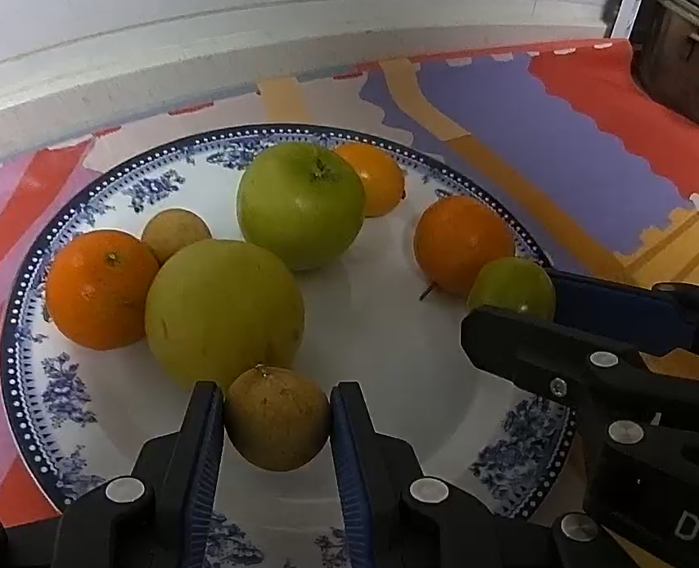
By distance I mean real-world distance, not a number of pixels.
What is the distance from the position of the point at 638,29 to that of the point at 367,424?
0.525 meters

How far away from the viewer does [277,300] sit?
5.60 inches

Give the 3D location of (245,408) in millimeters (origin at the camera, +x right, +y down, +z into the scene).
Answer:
(-23, 28, 109)

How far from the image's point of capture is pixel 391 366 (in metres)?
0.177

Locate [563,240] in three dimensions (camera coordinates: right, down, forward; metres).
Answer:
(0.112, -0.022, 0.245)

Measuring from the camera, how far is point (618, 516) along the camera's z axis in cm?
6.9

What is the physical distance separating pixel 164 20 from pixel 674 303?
26.3cm

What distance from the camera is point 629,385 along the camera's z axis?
89 millimetres

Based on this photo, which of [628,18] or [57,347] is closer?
[57,347]

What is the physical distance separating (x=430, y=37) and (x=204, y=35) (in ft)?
0.532

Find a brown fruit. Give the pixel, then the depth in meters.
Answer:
[276, 416], 0.107 meters

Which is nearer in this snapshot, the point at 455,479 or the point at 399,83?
the point at 455,479

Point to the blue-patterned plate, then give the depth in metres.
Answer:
(36, 360), 0.145 metres

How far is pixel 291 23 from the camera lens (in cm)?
26.9

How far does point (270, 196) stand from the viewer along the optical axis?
172mm

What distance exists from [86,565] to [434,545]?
5.2 centimetres

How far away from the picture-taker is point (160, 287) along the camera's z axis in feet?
0.452

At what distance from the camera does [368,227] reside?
0.220 metres

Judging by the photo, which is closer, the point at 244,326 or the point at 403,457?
the point at 403,457
